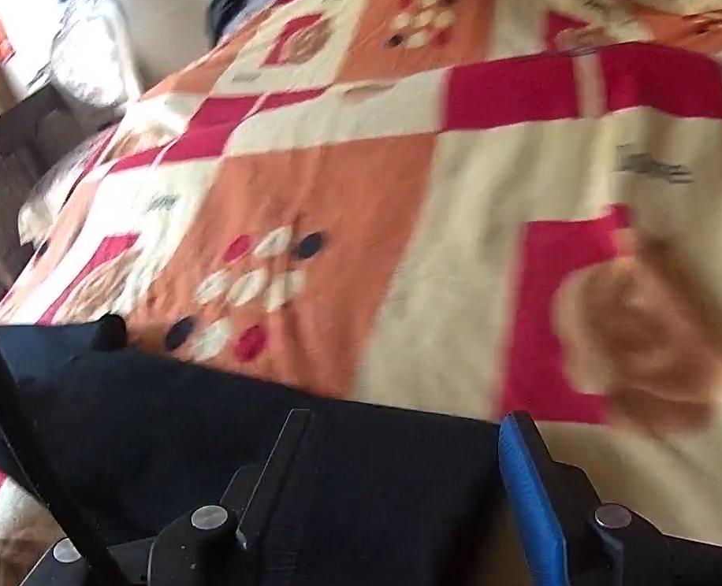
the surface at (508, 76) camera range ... 39.0cm.
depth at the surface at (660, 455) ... 16.9cm.
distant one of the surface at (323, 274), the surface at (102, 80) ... The surface at (102, 80).
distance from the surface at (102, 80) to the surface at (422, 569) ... 194.6cm.
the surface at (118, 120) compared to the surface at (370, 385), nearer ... The surface at (370, 385).
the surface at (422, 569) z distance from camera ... 15.1cm.
